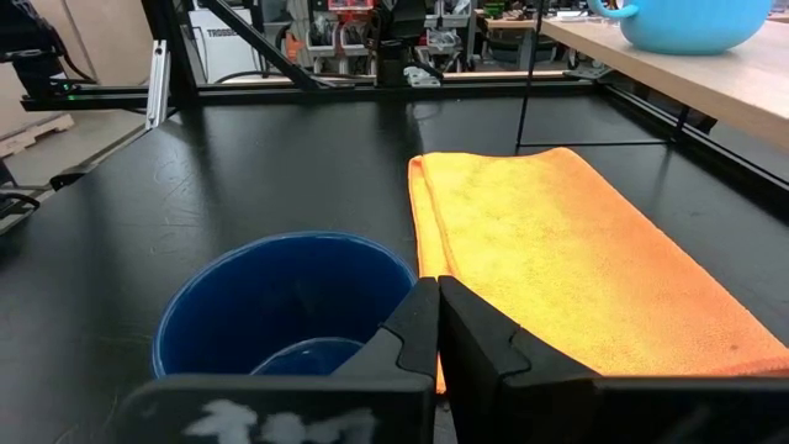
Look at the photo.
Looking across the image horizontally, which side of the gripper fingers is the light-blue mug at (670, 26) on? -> right
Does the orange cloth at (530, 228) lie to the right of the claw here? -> Yes.
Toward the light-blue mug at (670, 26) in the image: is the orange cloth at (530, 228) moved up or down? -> up
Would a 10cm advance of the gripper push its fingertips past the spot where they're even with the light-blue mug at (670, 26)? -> No.
